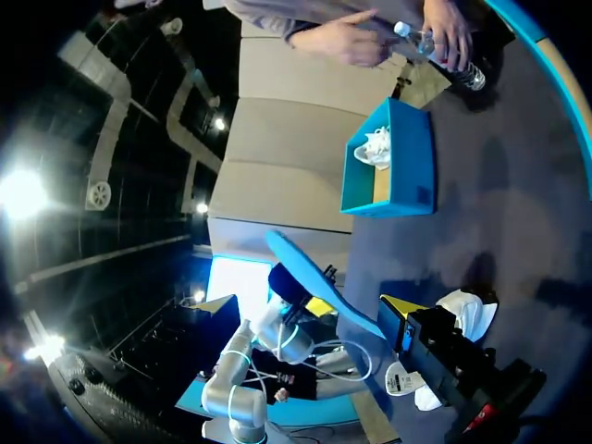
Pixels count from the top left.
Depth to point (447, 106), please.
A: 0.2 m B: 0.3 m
B
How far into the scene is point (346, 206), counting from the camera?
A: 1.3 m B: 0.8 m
B
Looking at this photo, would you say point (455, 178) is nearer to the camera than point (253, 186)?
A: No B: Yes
B
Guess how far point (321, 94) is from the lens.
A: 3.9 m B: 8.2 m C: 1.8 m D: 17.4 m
C
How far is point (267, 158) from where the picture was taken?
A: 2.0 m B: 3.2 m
A
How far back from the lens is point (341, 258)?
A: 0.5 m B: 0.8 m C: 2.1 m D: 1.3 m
C
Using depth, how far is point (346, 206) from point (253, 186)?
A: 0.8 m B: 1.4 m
B
